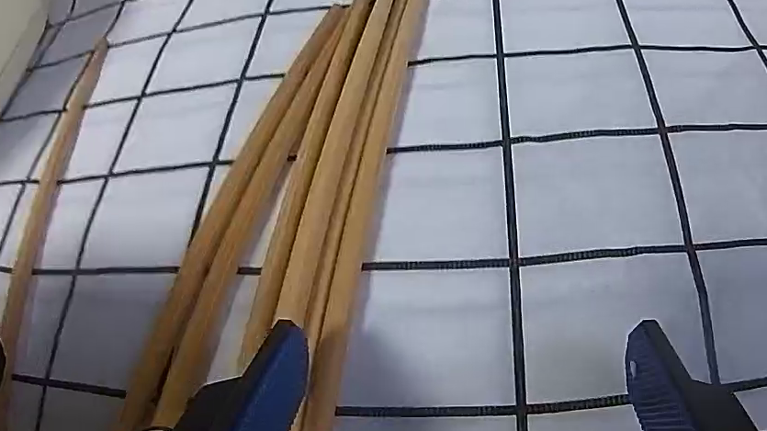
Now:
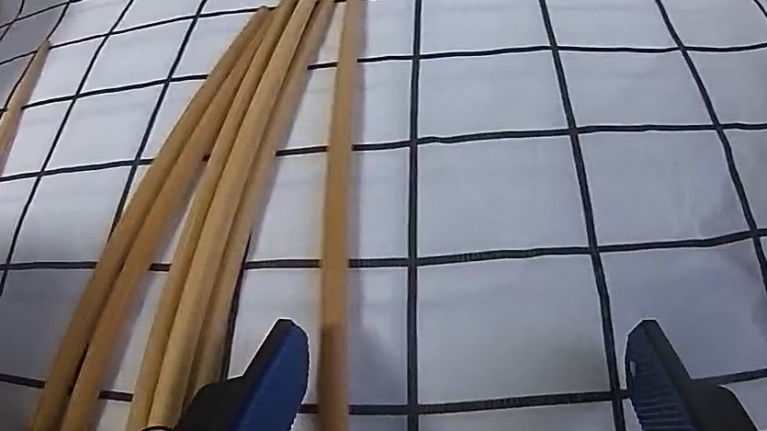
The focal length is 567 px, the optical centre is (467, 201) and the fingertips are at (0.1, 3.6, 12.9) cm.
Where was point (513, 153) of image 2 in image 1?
[605, 152]
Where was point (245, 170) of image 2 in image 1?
[339, 169]
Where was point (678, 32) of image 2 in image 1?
[751, 31]
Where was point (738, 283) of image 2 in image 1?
out of view
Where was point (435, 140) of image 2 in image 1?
[527, 139]
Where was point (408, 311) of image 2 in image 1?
[512, 312]
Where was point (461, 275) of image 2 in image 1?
[563, 274]
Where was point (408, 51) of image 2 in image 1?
[490, 49]
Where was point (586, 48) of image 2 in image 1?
[666, 47]
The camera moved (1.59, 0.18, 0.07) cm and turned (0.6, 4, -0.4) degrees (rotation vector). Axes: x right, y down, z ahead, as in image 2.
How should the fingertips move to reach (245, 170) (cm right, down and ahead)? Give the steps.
Same point in image 1: (339, 169)
Lens distortion: too large to triangulate
Estimated depth ~ 15.9 cm
Right of the camera ~ -6.6 cm
Down from the camera ~ -0.9 cm
Offset = (right, down, depth) - fingertips = (-6.6, -0.9, 15.9) - (0.1, 3.6, 12.9) = (-6.7, -4.5, 3.0) cm
If I closed now, would that point be between the fingertips? no
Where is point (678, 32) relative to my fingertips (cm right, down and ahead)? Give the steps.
Same point in image 1: (751, 31)
Lens distortion: too large to triangulate
Estimated depth ~ 19.5 cm
Right of the camera ~ 7.9 cm
Down from the camera ~ -6.3 cm
Offset = (right, down, depth) - fingertips = (7.9, -6.3, 19.5) - (0.1, 3.6, 12.9) = (7.8, -9.9, 6.6) cm
If I closed now, would that point be between the fingertips? no
